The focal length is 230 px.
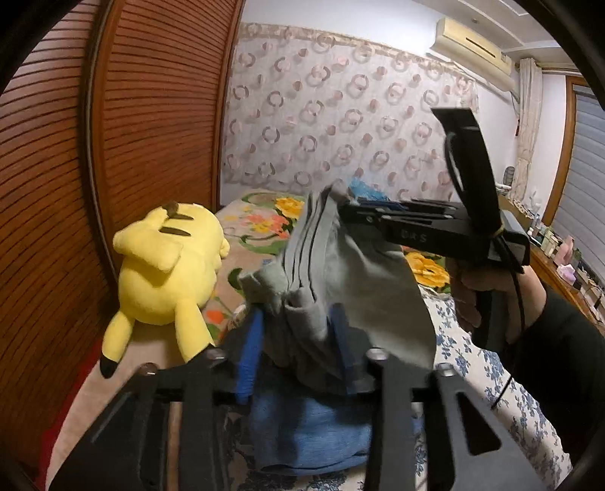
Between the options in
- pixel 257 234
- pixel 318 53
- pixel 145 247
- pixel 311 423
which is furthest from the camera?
pixel 318 53

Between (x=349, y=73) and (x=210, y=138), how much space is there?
1.373 m

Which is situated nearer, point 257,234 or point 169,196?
point 169,196

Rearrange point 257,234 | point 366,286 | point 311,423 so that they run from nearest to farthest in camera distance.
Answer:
point 311,423, point 366,286, point 257,234

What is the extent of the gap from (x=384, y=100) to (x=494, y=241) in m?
1.992

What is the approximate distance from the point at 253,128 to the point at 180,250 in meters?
1.743

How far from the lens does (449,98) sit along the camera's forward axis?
4.543 ft

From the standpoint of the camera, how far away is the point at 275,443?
9.8 centimetres

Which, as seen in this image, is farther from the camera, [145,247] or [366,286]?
[145,247]

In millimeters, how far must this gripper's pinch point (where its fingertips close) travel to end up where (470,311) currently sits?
160

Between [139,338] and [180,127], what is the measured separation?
2.250 ft

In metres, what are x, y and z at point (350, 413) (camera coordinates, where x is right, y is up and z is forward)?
(0.034, -0.101, 0.121)

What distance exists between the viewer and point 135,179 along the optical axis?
0.526 meters

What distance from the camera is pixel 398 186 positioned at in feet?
6.226

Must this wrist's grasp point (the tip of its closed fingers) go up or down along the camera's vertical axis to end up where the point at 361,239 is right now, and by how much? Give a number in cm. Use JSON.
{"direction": "up", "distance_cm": 4.8}

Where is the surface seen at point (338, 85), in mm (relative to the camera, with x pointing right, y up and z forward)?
(346, 1379, 1525)

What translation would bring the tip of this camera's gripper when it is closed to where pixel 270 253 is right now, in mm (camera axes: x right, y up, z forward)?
(-91, 38, 683)

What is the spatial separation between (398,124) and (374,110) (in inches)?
9.22

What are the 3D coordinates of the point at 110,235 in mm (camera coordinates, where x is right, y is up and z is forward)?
(-485, 49, 467)

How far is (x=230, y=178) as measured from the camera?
2069 millimetres

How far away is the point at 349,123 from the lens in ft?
5.541

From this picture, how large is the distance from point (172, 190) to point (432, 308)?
84.2 centimetres

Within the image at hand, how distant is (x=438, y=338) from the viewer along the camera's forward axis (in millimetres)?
291

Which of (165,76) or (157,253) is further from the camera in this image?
(165,76)

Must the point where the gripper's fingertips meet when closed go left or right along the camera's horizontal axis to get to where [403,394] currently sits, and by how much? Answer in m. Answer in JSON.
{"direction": "right", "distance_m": 0.032}

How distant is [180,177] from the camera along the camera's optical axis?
30.08 inches

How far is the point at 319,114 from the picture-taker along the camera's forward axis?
5.515 feet
